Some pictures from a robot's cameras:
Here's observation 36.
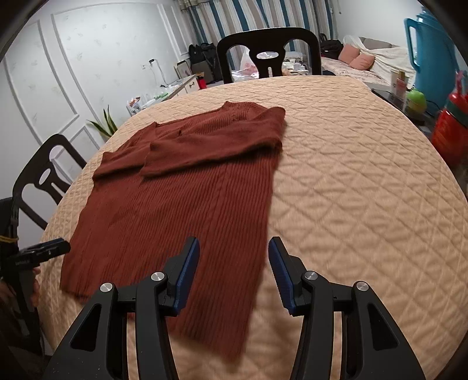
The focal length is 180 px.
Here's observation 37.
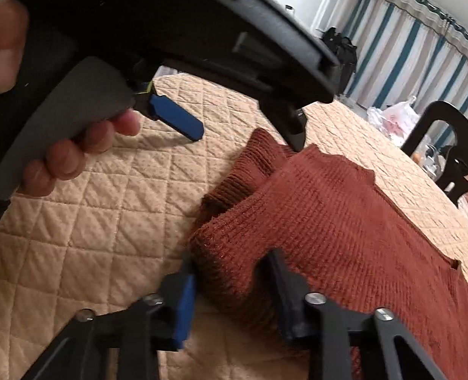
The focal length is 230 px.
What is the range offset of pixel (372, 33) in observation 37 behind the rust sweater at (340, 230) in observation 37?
244.6 cm
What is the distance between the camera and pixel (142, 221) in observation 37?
13.3 cm
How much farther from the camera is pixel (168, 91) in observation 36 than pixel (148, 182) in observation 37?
178.4 cm
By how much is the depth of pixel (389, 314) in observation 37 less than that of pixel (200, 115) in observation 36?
29.0 cm
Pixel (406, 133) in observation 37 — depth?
104.5 cm
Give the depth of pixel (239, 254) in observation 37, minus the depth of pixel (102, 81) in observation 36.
-108.9 cm
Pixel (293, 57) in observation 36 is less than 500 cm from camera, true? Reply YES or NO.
YES
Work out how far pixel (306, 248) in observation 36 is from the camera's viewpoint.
13.6 cm
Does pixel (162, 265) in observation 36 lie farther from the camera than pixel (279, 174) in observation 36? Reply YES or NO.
NO
